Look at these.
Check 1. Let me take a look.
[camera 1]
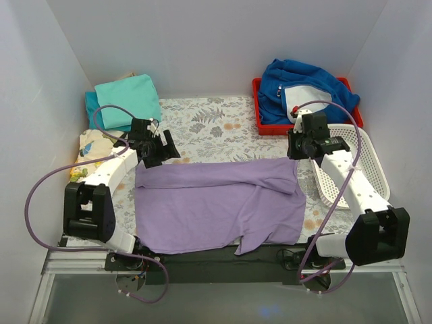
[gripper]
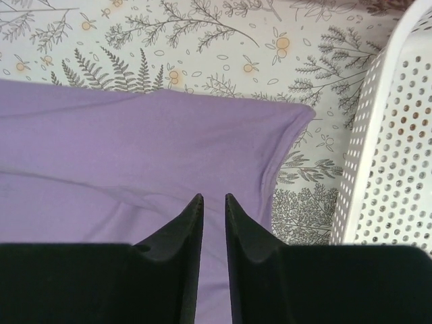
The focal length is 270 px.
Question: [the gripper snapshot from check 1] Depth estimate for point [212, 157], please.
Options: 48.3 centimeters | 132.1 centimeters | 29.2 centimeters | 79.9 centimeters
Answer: 29.2 centimeters

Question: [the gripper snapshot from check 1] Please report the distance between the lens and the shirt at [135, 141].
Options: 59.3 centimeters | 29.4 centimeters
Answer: 29.4 centimeters

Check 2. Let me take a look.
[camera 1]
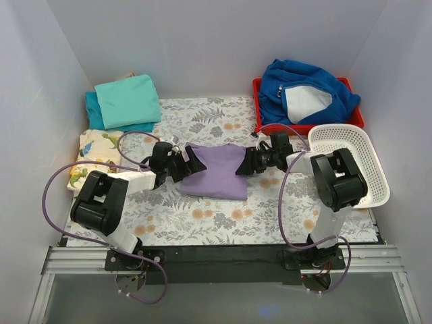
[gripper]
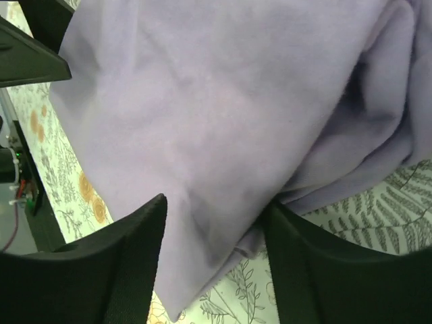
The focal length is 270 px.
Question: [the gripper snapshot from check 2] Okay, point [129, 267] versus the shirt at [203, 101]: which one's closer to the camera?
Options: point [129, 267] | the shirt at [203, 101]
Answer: point [129, 267]

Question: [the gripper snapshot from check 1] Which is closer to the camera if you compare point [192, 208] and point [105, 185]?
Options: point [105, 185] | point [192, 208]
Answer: point [192, 208]

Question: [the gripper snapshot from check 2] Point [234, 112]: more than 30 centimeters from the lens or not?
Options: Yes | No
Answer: No

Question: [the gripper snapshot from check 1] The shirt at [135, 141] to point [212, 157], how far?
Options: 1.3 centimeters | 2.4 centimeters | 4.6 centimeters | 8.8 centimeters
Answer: 8.8 centimeters

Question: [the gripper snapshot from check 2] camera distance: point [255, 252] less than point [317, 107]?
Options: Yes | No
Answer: No

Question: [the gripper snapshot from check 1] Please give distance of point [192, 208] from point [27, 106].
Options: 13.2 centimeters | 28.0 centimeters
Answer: 28.0 centimeters

